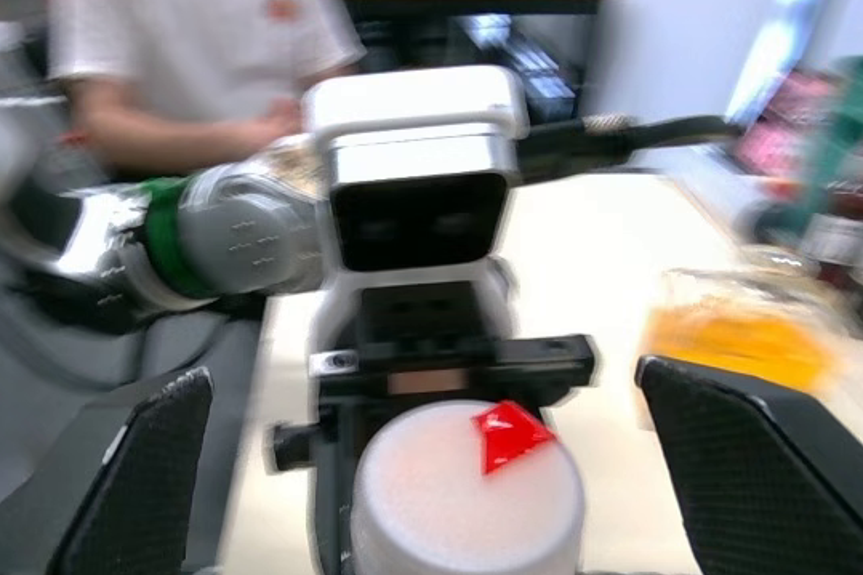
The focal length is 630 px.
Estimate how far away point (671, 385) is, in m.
0.093
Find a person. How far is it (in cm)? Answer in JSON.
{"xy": [199, 53], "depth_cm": 92.3}
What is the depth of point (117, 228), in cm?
31.1
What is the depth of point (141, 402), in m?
0.078
